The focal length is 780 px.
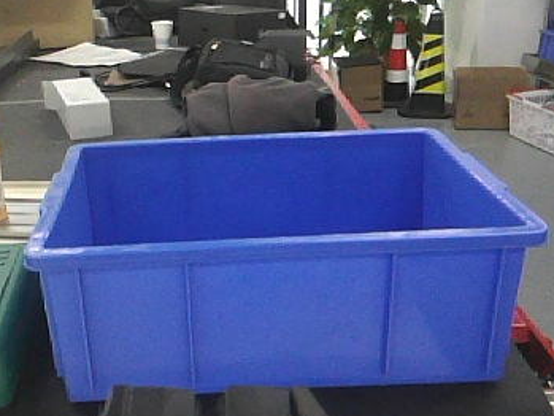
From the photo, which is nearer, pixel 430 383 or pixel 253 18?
pixel 430 383

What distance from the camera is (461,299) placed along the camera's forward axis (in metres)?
0.75

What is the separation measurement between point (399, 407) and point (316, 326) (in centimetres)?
11.8

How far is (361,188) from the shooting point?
1.05 meters

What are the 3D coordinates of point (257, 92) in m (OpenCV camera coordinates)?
(-0.036, -0.214, 1.469)

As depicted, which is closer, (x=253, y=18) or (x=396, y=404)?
(x=396, y=404)

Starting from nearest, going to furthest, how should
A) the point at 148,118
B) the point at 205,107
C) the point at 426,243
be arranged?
the point at 426,243 < the point at 205,107 < the point at 148,118

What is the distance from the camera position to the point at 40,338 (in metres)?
0.85

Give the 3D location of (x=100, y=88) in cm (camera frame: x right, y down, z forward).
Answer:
(-47.0, -32.1, 207.9)

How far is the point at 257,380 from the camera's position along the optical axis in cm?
75.4

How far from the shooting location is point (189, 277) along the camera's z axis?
71.1 centimetres

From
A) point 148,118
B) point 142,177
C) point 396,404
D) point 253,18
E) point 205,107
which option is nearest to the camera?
point 396,404

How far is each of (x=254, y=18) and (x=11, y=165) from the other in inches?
46.05

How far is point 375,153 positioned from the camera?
1.03 m

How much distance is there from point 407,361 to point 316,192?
1.066 feet

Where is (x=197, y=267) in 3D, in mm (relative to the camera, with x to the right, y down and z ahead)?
(-72, 54, 710)

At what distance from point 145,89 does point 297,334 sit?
1.44 m

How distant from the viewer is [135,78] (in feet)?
7.09

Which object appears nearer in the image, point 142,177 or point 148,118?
point 142,177

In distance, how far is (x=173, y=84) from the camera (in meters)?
1.96

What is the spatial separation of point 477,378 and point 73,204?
0.47 m

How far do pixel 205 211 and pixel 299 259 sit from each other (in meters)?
0.34

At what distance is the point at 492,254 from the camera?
736mm
